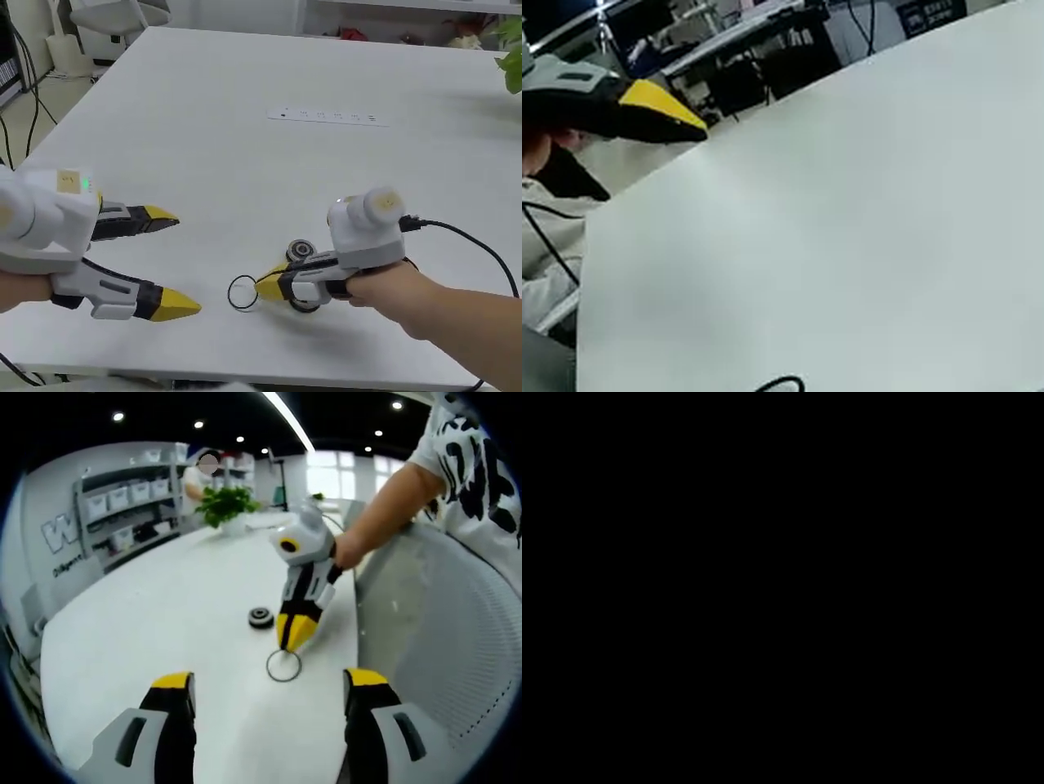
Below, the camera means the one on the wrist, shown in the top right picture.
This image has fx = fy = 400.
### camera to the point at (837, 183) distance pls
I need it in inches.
Approximately 11.0 inches

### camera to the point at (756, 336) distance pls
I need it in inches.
Approximately 7.1 inches

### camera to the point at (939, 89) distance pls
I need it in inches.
Approximately 14.5 inches

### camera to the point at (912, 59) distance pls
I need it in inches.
Approximately 19.6 inches

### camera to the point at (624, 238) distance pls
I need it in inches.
Approximately 13.8 inches

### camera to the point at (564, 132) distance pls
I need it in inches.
Approximately 8.3 inches

